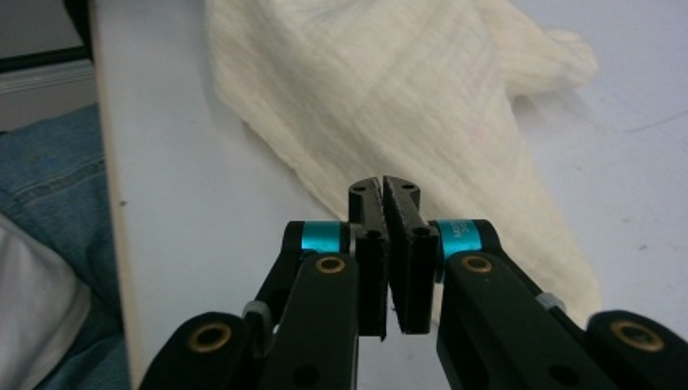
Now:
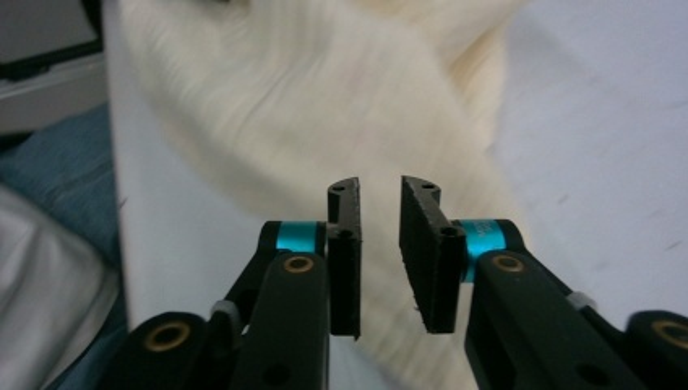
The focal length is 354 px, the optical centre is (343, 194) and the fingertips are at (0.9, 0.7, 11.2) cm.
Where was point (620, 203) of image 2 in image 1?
[597, 211]
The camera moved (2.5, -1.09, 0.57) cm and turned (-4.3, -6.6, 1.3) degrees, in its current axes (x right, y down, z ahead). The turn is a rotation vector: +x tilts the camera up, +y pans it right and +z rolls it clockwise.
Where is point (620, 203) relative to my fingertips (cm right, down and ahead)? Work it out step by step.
In image 1: (597, 211)
Lens distortion: small
Corrected for the turn = (597, 211) rotated by (4.3, 6.6, -1.3) degrees = (665, 178)
Parallax in x = 665 − 620 = 45 px
Pixels from centre = 665 − 343 = 322 px
Depth = (focal length × move right − pixels from centre × move ahead) ÷ parallax = (354 × 2.5 − 322 × 0.57) ÷ 45 = (885 − 183.54) ÷ 45 = 701.46 ÷ 45 = 15.6 cm
Right of the camera ≈ 12.4 cm
Down from the camera ≈ 0.4 cm
Offset = (right, down, depth) − fingertips = (12.4, 0.4, 15.6) − (0.9, 0.7, 11.2) = (11.5, -0.3, 4.4) cm
Between the fingers? no
